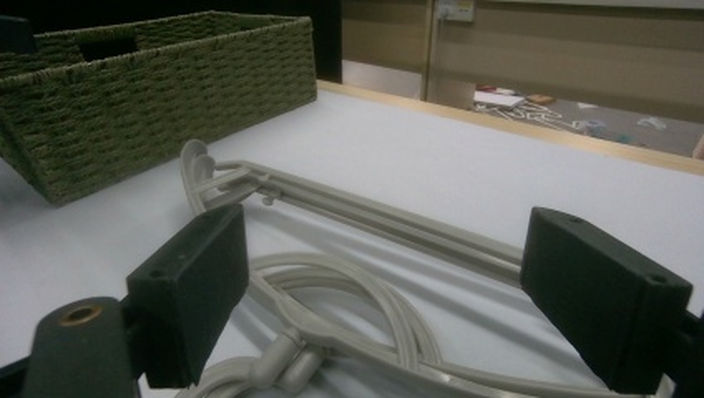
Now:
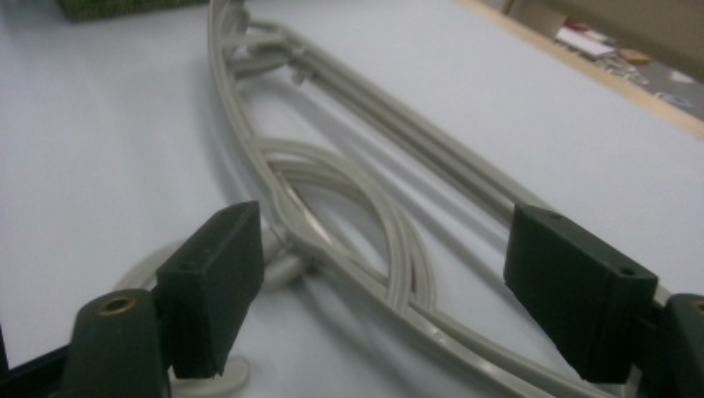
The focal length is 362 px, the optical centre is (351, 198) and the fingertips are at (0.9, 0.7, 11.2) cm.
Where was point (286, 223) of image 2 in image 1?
[295, 324]
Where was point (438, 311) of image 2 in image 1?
[446, 362]
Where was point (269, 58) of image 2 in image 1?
[239, 190]
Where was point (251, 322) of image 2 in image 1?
out of view
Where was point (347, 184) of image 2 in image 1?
[337, 277]
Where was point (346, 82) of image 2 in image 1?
[310, 191]
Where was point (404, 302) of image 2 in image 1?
[415, 362]
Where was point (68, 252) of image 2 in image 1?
out of view
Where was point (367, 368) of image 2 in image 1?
out of view
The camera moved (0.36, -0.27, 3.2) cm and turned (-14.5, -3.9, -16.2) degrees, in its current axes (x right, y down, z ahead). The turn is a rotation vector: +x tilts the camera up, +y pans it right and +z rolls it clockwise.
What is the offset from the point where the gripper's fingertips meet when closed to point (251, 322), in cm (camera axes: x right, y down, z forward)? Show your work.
In image 1: out of view, so can't triangulate
Depth by eye ≈ 16.8 cm
Right of the camera = (x - centre x) · depth / focal length = (251 - 351) · 16.8 / 362 = -4.6 cm
Down from the camera = (y - centre y) · depth / focal length = (322 - 198) · 16.8 / 362 = 5.8 cm
From the fingertips = (right, down, depth) - fingertips = (-4.6, 5.8, 16.8) - (0.9, 0.7, 11.2) = (-5.5, 5.1, 5.6) cm
If I closed now, would that point be between the fingertips? no
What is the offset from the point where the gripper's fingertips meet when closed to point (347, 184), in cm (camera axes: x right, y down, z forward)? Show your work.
In image 1: (337, 277)
Lens distortion: small
Without the rotation = (337, 277) rotated by (14.5, 3.9, 16.2) degrees = (353, 182)
Disparity in x = 353 - 347 = 6 px, too small to triangulate
Depth by eye ≈ 21.2 cm
Right of the camera = (x - centre x) · depth / focal length = (347 - 351) · 21.2 / 362 = -0.2 cm
Down from the camera = (y - centre y) · depth / focal length = (184 - 198) · 21.2 / 362 = -0.8 cm
From the fingertips = (right, down, depth) - fingertips = (-0.2, -0.8, 21.2) - (0.9, 0.7, 11.2) = (-1.1, -1.5, 10.0) cm
If I closed now, would that point be between the fingertips? no
